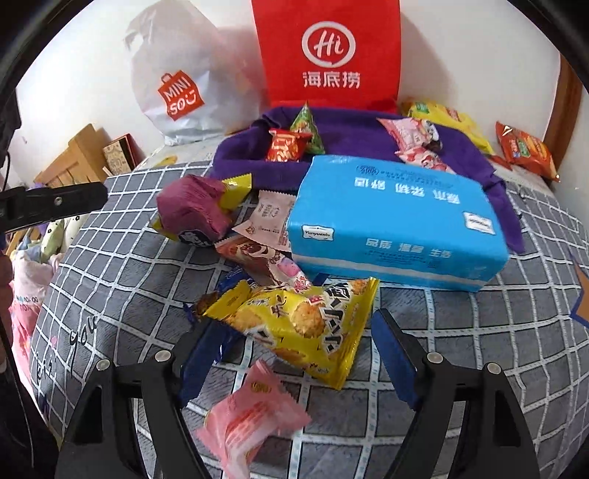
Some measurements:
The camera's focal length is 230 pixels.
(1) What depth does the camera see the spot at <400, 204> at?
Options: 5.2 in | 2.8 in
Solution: 5.2 in
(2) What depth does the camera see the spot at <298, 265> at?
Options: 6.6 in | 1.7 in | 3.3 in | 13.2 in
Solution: 6.6 in
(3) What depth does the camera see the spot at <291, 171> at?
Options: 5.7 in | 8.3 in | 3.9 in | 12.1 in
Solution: 8.3 in
